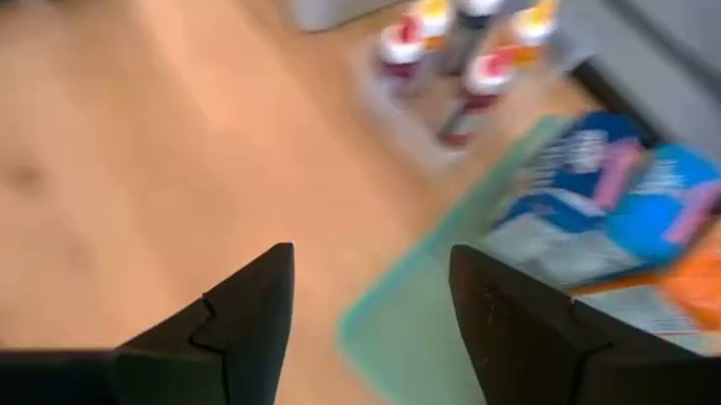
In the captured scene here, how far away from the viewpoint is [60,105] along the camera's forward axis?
37.8cm

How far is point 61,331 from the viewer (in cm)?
32.0

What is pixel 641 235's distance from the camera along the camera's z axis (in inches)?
10.41

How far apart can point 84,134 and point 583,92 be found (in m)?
0.482

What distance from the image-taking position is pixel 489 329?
0.088 metres

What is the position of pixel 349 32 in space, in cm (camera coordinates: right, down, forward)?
(-1.1, -17.6, 44.0)

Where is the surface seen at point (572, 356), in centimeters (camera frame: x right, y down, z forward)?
(3.0, 2.2, 6.3)

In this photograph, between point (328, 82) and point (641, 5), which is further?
point (641, 5)

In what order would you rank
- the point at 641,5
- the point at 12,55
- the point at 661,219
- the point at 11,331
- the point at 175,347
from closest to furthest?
the point at 175,347 → the point at 661,219 → the point at 11,331 → the point at 12,55 → the point at 641,5

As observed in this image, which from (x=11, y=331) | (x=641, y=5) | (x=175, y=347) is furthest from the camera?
(x=641, y=5)

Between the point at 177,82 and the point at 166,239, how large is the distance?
153 millimetres

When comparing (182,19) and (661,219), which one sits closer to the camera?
(661,219)

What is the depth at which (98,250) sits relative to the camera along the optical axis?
342 millimetres

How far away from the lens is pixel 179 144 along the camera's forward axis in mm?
380

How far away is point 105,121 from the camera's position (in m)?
0.378

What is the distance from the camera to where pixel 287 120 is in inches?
15.75

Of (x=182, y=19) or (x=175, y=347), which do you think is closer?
(x=175, y=347)

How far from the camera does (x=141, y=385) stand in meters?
0.038

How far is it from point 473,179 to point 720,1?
1.948m

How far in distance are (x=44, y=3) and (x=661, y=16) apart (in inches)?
76.96

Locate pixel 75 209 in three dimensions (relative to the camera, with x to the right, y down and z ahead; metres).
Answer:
(-0.241, 0.006, 0.350)

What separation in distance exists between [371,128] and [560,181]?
185mm

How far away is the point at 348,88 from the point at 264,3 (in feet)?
0.437
